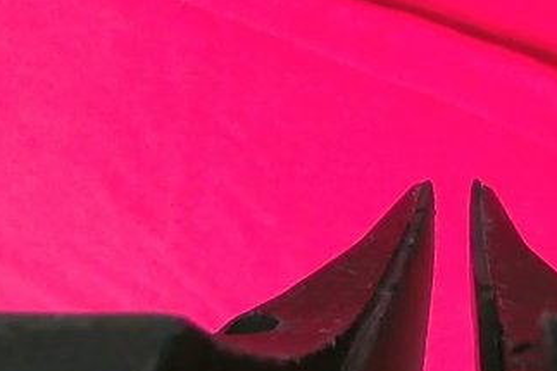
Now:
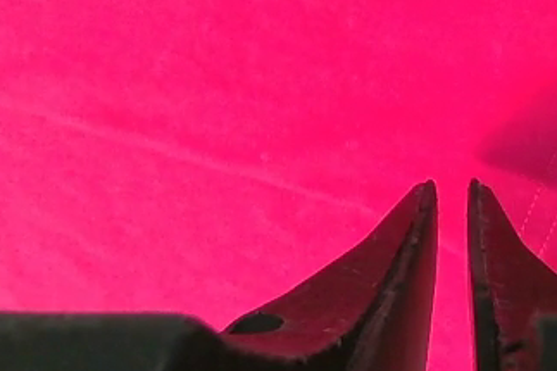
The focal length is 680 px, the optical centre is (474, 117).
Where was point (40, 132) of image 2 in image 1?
[259, 115]
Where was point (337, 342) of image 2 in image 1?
on the gripper
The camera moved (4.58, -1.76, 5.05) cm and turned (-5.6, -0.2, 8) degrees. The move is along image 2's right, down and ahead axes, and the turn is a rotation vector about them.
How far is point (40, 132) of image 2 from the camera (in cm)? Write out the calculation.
Same point in image 1: (259, 115)
Lens distortion: small
Without the rotation = (259, 115) rotated by (5.6, 0.2, -8) degrees = (258, 78)
Disparity in x = 258 - 40 = 218 px
Pixels from centre = 258 - 474 = -216 px
Depth = (focal length · move right - pixels from centre · move ahead) / disparity = (680 · 4.58 - (-216) · 5.05) / 218 = (3114.4 - (-1090.8)) / 218 = 4205.2 / 218 = 19.3 cm
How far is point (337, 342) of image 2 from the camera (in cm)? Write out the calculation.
Same point in image 1: it moves with the camera, so can't triangulate
Depth by eye ≈ 6.6 cm
